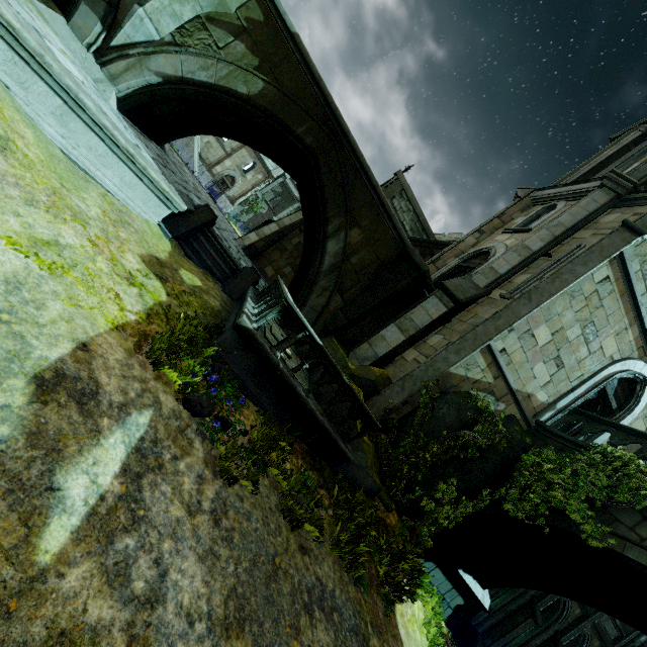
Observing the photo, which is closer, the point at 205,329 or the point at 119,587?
the point at 119,587

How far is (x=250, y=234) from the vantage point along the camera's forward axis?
1673cm

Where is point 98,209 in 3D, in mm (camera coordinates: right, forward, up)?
(-4156, 5977, 2101)

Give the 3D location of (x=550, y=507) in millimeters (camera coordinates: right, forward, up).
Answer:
(5684, 8102, -4620)

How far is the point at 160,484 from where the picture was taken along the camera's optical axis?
138 inches

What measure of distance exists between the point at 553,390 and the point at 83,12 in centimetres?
1603

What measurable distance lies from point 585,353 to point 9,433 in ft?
41.9

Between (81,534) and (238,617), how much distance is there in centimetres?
187

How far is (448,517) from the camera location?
8.73m

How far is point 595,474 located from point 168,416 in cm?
965

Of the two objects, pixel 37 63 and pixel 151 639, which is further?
pixel 37 63

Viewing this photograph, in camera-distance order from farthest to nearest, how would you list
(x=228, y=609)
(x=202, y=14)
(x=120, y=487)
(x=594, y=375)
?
1. (x=594, y=375)
2. (x=202, y=14)
3. (x=228, y=609)
4. (x=120, y=487)

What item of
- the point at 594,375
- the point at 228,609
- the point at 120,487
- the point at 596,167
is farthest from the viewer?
the point at 596,167

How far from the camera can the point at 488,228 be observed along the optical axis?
48.4 ft

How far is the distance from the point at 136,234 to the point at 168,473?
5317mm

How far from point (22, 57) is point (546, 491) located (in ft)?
44.6

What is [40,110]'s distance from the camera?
5582 millimetres

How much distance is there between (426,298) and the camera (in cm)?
1085

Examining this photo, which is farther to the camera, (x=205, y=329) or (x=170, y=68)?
(x=170, y=68)

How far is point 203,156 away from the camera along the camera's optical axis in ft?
122

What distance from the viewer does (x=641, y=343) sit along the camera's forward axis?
33.3 ft

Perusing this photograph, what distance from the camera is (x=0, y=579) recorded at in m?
2.01

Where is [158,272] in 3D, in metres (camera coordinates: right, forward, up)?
(-3.33, 6.51, 1.03)
